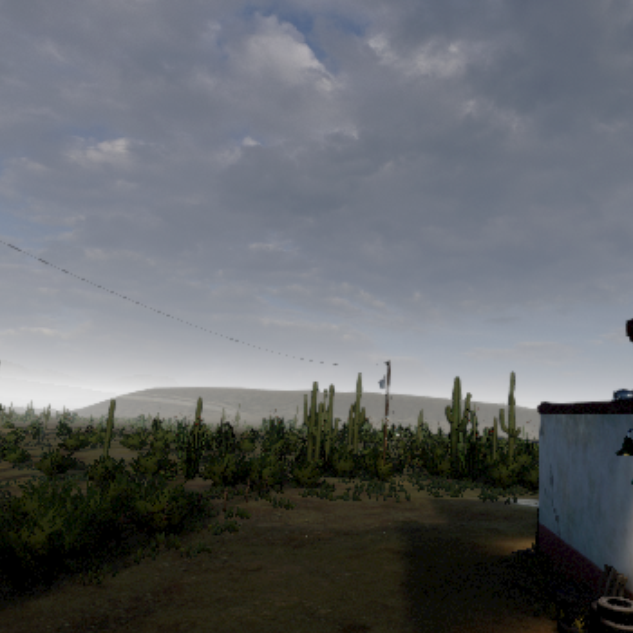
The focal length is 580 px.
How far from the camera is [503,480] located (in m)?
36.6

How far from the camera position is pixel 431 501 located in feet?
97.5

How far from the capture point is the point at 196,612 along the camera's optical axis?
11.6 m

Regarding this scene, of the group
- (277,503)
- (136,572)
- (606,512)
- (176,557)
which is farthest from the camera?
(277,503)

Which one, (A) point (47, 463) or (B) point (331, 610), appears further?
(A) point (47, 463)

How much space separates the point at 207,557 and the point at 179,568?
133cm

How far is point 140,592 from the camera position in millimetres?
13348

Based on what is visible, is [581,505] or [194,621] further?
[581,505]

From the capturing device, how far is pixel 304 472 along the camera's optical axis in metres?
32.5

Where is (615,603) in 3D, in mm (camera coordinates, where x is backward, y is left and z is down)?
(-9134, -5060, 4838)

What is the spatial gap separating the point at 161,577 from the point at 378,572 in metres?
5.06

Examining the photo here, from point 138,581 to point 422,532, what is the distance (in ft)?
29.2

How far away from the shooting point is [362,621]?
35.9ft

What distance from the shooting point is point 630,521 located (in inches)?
392

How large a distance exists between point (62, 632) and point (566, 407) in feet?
37.5

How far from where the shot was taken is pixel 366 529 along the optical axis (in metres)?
20.4

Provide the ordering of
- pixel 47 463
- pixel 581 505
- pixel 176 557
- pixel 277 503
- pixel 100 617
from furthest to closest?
pixel 47 463 → pixel 277 503 → pixel 176 557 → pixel 581 505 → pixel 100 617

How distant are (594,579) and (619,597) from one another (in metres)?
2.89

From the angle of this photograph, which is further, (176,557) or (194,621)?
(176,557)

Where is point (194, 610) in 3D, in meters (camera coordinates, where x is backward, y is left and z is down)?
(-11.81, 2.16, 5.60)

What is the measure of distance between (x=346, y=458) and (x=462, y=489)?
782 cm

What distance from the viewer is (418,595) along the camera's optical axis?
1239 cm

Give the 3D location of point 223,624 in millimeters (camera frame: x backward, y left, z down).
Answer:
(-10973, 1518, 5507)
